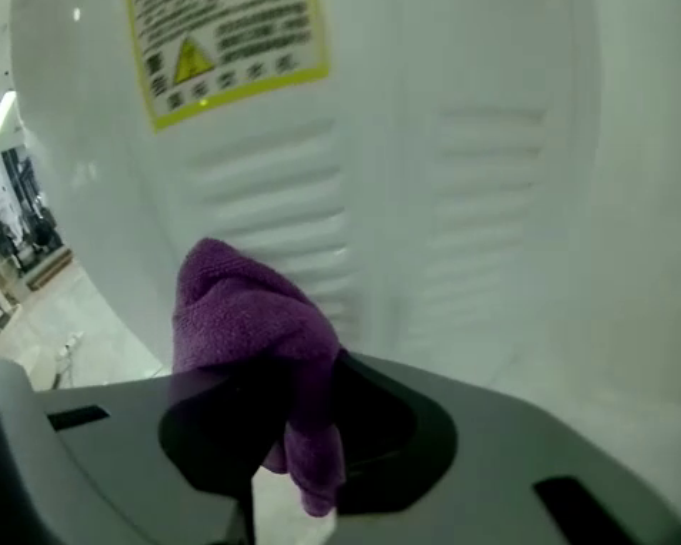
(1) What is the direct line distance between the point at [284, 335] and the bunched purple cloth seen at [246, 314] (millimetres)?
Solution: Around 20 mm.
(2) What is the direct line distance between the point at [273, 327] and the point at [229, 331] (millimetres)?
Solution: Around 20 mm.
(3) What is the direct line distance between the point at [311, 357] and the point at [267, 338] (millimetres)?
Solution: Around 22 mm.
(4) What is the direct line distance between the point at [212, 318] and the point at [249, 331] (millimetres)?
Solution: Around 19 mm.
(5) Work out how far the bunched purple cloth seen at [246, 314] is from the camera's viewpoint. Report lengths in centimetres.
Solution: 9.0 cm.
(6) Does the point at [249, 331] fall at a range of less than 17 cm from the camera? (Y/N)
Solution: Y.
